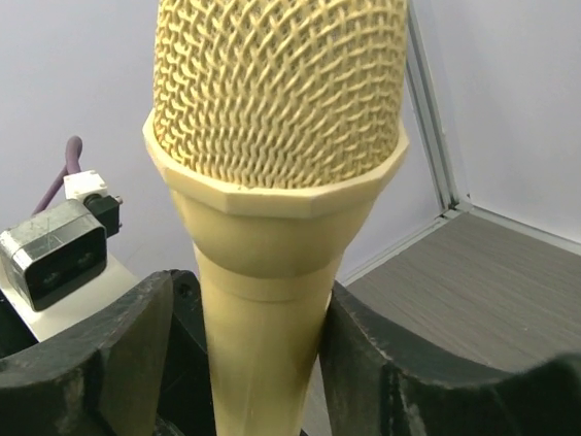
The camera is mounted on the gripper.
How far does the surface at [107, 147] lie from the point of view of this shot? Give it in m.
Approximately 0.649 m

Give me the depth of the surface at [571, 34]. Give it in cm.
Approximately 56.8 cm

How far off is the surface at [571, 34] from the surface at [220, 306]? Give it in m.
Approximately 0.627 m

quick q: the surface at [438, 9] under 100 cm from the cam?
Yes

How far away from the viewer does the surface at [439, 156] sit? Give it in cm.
Approximately 88.9 cm

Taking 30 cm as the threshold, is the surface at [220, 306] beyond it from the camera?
No

